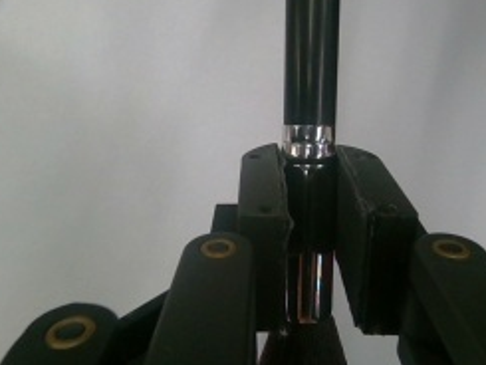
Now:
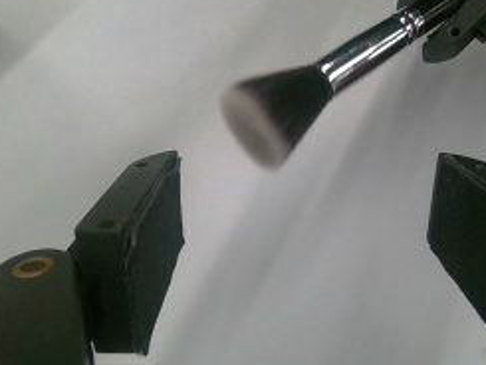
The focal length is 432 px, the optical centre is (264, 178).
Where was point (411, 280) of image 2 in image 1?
[424, 172]
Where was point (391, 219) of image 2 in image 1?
[393, 115]
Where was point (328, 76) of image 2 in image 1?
moved
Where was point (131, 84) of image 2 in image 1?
[96, 39]
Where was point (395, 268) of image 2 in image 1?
[406, 164]
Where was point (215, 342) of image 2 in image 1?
hidden
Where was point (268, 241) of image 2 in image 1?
hidden
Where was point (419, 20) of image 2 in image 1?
out of view
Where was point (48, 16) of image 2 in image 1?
out of view
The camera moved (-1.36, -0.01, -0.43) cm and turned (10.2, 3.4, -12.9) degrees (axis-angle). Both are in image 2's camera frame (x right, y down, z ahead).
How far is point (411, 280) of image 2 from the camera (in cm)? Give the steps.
Match in image 1: (424, 172)
Lens distortion: small
With the camera's turn undone = (424, 172) rotated by (-10.2, -3.4, 12.9) degrees = (387, 282)
Disparity in x = 387 - 411 = -24 px
Pixels from centre = 387 - 264 = 123 px
Depth = (focal length · move right - pixels from centre · move ahead) / disparity = (432 · (-1.36) - 123 · (-0.43)) / (-24) = (-587.52 - (-52.89)) / (-24) = -534.63 / (-24) = 22.3 cm
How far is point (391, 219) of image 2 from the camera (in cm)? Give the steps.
Match in image 1: (393, 115)
Lens distortion: small
With the camera's turn undone = (393, 115) rotated by (-10.2, -3.4, 12.9) degrees = (367, 219)
Disparity in x = 367 - 391 = -24 px
Pixels from centre = 367 - 264 = 103 px
Depth = (focal length · move right - pixels from centre · move ahead) / disparity = (432 · (-1.36) - 103 · (-0.43)) / (-24) = (-587.52 - (-44.29)) / (-24) = -543.23 / (-24) = 22.6 cm
